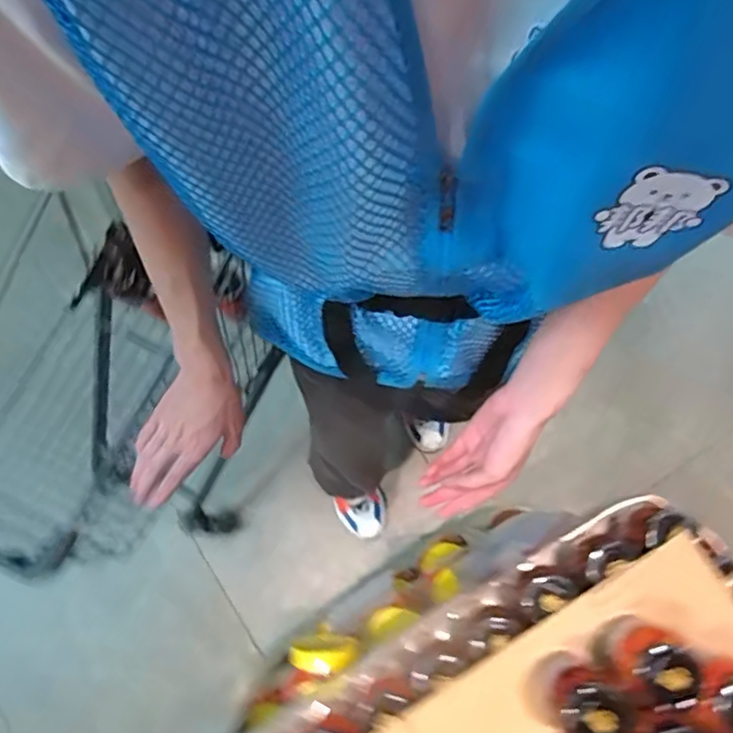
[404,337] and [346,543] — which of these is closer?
[404,337]

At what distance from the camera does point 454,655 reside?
2.126ft

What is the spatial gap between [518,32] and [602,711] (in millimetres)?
539

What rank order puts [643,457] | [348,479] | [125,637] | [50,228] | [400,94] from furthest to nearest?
[643,457] > [125,637] > [348,479] > [50,228] > [400,94]

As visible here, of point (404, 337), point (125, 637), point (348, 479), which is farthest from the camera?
point (125, 637)

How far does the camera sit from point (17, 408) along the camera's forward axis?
3.588ft

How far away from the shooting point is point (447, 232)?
36.5 cm

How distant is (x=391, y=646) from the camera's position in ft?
2.43

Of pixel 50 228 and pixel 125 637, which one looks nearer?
pixel 50 228

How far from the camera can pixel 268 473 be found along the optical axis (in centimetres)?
152.7

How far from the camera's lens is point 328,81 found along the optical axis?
0.26m

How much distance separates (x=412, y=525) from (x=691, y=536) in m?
0.87

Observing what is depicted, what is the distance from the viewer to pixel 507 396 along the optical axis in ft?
1.89

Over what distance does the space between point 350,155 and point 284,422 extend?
130.6 cm

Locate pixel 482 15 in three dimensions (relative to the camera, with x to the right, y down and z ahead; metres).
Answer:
(0.049, -0.149, 0.255)

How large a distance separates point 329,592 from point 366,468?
1.169 ft

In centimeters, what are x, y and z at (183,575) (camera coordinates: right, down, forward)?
(-47.3, 54.4, 150.0)

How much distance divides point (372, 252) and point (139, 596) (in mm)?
1341

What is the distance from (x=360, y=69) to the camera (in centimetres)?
24.8

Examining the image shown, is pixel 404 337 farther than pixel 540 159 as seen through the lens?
Yes

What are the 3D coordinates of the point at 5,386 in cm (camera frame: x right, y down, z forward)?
(-64.9, 3.8, 106.4)

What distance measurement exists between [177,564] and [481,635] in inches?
41.38

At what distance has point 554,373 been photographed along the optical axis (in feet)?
1.84
